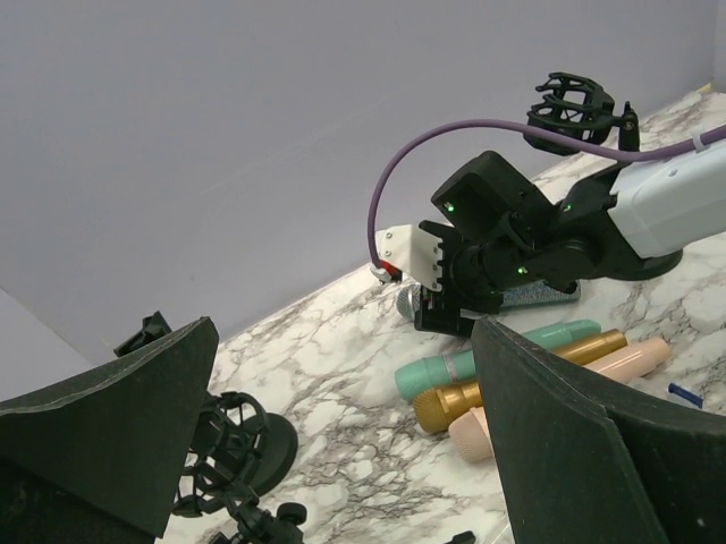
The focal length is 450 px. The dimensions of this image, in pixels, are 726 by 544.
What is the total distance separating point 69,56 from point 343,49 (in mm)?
331

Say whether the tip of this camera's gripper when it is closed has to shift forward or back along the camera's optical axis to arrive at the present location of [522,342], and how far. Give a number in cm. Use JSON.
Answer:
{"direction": "back", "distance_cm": 3.2}

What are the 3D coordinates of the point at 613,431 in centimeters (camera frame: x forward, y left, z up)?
(6.9, -3.9, -2.4)

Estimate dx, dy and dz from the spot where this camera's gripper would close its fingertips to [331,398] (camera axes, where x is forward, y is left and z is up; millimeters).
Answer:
(428, 38, -138)

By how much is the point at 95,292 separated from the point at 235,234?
0.225 meters

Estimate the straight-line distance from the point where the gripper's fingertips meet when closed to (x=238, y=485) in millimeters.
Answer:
210

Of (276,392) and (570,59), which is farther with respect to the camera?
(570,59)

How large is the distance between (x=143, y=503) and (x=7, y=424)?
44 mm

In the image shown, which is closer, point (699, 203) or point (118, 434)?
point (118, 434)

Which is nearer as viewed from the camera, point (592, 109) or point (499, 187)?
point (499, 187)

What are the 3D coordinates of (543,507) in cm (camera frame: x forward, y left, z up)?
(9.4, -3.8, -4.9)

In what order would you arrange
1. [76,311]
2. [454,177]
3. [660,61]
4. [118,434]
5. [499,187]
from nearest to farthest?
[118,434] → [499,187] → [454,177] → [76,311] → [660,61]

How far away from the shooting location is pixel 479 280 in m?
0.442

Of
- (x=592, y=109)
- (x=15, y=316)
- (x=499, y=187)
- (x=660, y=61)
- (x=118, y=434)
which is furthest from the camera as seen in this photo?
(x=660, y=61)

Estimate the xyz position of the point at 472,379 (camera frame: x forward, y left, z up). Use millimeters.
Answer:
(485, -116, -111)

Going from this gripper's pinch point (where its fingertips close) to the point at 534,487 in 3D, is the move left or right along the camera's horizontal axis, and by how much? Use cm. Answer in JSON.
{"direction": "right", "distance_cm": 4.4}

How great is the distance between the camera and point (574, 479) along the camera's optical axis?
8.1cm

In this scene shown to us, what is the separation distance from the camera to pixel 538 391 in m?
0.096

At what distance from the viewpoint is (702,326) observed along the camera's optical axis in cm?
46.3

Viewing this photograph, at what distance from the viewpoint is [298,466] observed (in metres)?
0.519

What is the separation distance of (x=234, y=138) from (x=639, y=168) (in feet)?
1.635

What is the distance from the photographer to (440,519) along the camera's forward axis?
16.42 inches

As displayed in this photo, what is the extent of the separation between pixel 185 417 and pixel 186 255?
60.7 cm

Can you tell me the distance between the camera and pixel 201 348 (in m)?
0.133

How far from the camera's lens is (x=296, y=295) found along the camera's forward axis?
775 millimetres

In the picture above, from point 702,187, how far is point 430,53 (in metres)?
0.471

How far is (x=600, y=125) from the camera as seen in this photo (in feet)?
1.485
